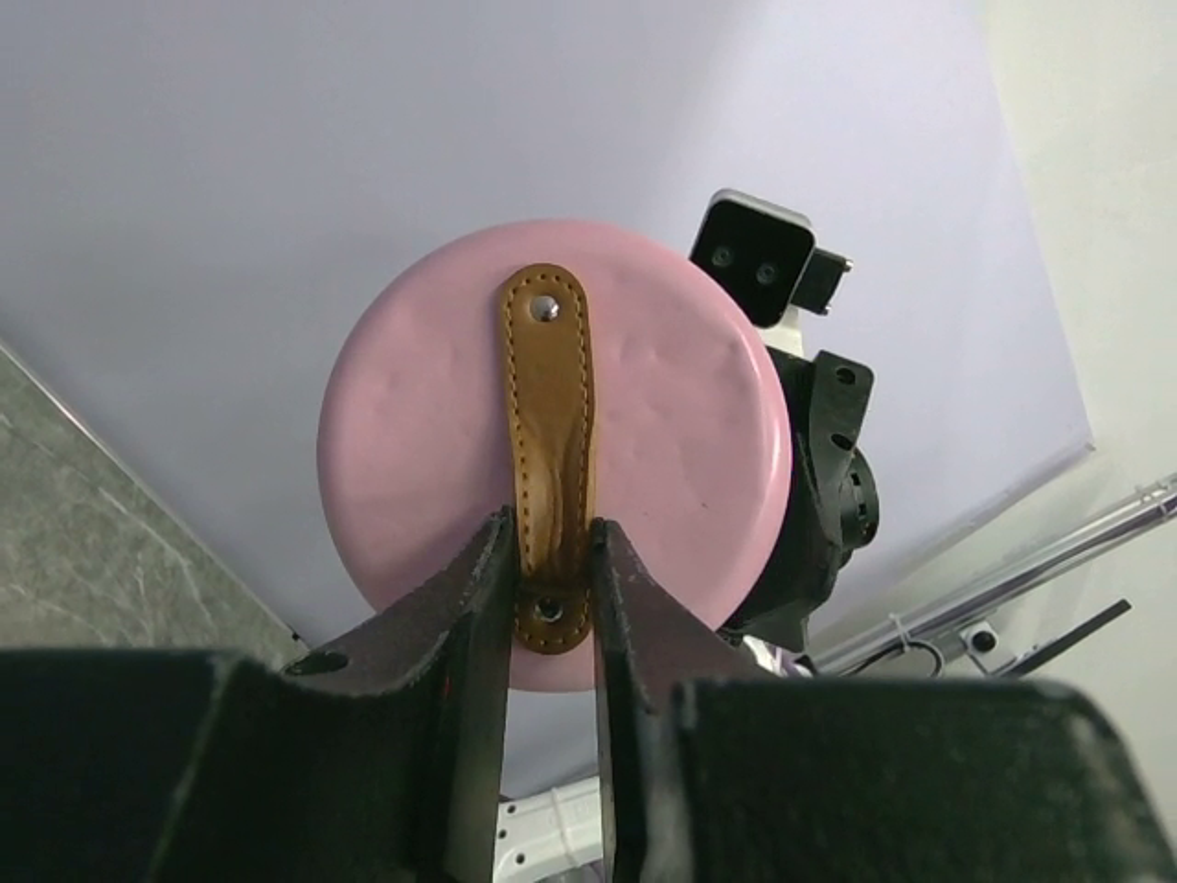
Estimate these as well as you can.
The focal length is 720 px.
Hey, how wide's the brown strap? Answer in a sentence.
It measures about 1.6 cm.
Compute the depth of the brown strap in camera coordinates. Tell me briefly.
Maybe 15.3 cm.
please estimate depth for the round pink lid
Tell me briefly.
15.1 cm from the camera.
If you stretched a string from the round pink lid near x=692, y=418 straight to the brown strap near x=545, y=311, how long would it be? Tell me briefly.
Around 3.8 cm, point to point.
